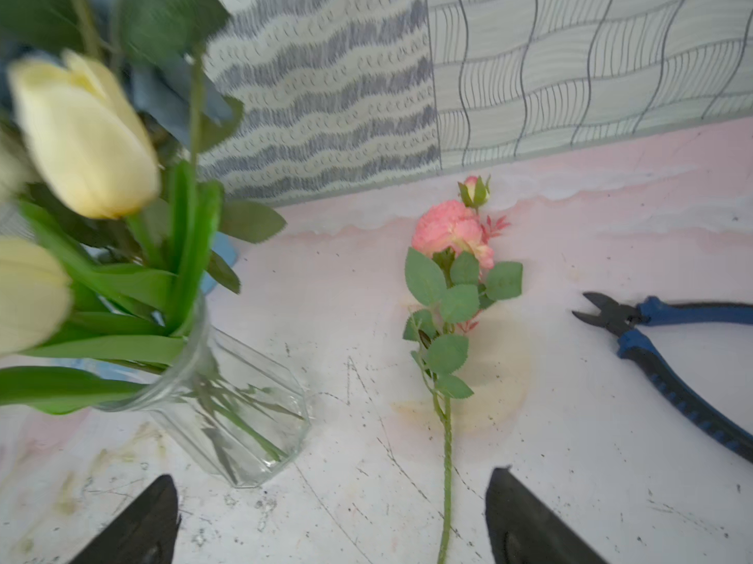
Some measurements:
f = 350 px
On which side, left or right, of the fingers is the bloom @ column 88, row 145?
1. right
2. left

2. left

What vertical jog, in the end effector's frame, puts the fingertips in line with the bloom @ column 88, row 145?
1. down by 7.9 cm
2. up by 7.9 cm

2. up by 7.9 cm

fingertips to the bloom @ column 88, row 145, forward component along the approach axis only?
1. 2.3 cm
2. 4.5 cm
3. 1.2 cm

2. 4.5 cm

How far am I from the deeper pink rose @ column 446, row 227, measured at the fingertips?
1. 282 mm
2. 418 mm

1. 282 mm

